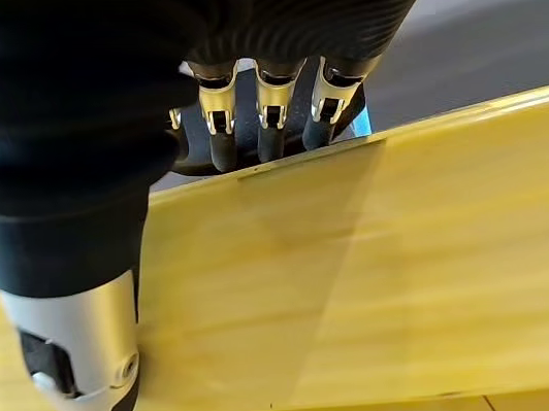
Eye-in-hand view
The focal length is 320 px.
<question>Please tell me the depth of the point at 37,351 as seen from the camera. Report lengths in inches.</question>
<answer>2.8 inches</answer>
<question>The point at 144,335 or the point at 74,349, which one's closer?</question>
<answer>the point at 74,349</answer>
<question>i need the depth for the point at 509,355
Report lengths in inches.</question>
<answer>3.3 inches</answer>
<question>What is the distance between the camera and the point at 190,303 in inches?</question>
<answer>4.0 inches</answer>
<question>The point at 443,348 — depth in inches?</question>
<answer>3.4 inches</answer>
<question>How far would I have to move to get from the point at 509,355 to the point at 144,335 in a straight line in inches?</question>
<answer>4.1 inches</answer>
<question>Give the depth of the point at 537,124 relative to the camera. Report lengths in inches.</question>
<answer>3.1 inches</answer>
